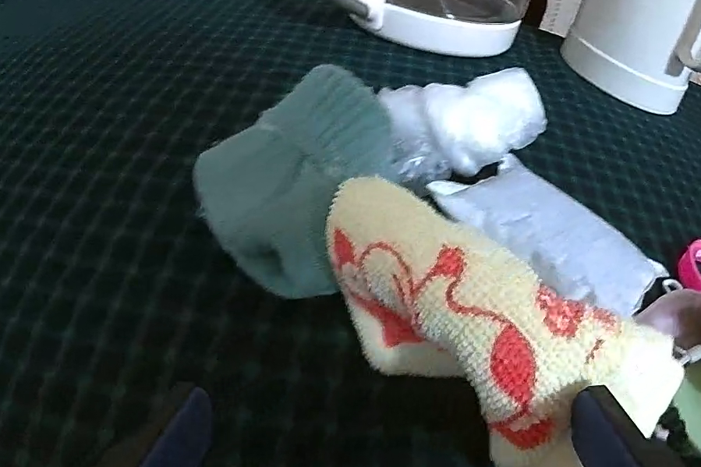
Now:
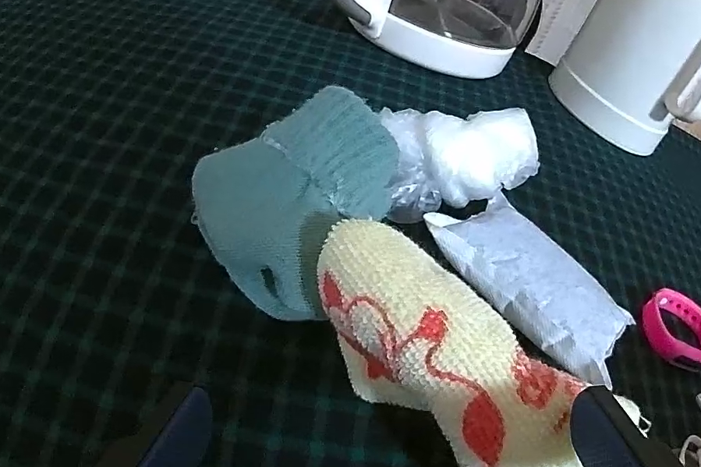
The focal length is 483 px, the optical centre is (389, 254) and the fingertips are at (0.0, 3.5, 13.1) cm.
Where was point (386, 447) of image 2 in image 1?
[406, 423]
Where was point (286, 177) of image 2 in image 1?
[283, 156]
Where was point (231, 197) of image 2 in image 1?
[232, 184]
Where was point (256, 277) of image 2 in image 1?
[263, 259]
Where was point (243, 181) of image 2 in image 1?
[242, 166]
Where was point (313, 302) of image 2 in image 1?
[322, 271]
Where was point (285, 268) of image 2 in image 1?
[290, 245]
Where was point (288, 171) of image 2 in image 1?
[284, 150]
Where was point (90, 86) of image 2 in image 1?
[100, 107]
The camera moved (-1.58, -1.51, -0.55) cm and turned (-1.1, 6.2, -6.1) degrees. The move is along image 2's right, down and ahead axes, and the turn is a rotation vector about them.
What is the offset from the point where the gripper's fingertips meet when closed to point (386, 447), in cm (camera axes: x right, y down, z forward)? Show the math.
In image 1: (406, 423)
Lens distortion: small
Without the rotation = (406, 423) rotated by (1.1, -6.2, 6.1) degrees = (336, 411)
Parallax in x = 336 − 386 = -50 px
Pixels from centre = 336 − 389 = -53 px
Depth = (focal length × move right − pixels from centre × move ahead) ÷ parallax = (483 × (-1.58) − (-53) × (-0.55)) ÷ (-50) = (-763.14 − 29.15) ÷ (-50) = -792.29 ÷ (-50) = 15.8 cm
Right of the camera ≈ -0.1 cm
Down from the camera ≈ 6.7 cm
From the fingertips = (right, down, depth) − fingertips = (-0.1, 6.7, 15.8) − (0.0, 3.5, 13.1) = (-0.1, 3.2, 2.7) cm
Would closing now pinch that exact spot? no
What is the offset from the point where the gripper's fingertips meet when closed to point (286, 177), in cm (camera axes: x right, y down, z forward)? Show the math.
In image 1: (283, 156)
Lens distortion: small
Without the rotation = (283, 156) rotated by (1.1, -6.2, 6.1) degrees = (238, 129)
Parallax in x = 238 − 286 = -48 px
Pixels from centre = 238 − 389 = -151 px
Depth = (focal length × move right − pixels from centre × move ahead) ÷ parallax = (483 × (-1.58) − (-151) × (-0.55)) ÷ (-48) = (-763.14 − 83.05) ÷ (-48) = -846.19 ÷ (-48) = 17.6 cm
Right of the camera ≈ -3.9 cm
Down from the camera ≈ -2.9 cm
From the fingertips = (right, down, depth) − fingertips = (-3.9, -2.9, 17.6) − (0.0, 3.5, 13.1) = (-3.9, -6.4, 4.5) cm
Would closing now pinch that exact spot? no
